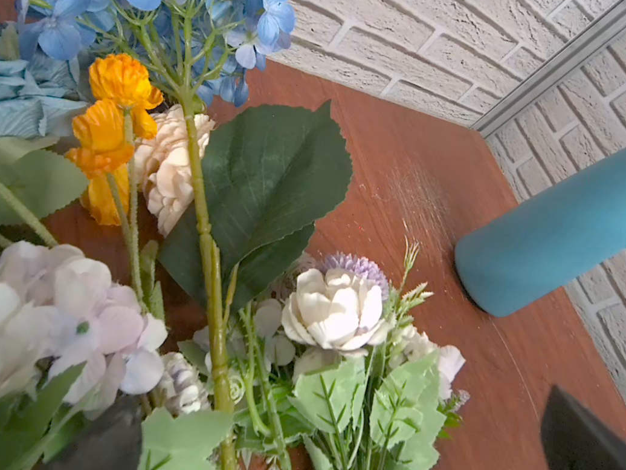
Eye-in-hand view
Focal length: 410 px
### To touch the teal cylinder vase, would the camera have to travel farther than the white bloom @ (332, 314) is from it?
Yes.

### If the robot's leftward approach in the camera view was meant to end in line with the teal cylinder vase, which error did it make, overshot or stopped short?
Overshot.

### If this photo were mirrored horizontally, on which side of the gripper would the teal cylinder vase appear, left or right?
Left.

### Suppose the picture is drawn on a screen starting at its top row. Which shows up first, the white bloom or the teal cylinder vase?
The teal cylinder vase.

### If objects were handed over in order from the top of the image to the bottom, which of the white bloom or the teal cylinder vase would be handed over first?
The teal cylinder vase.

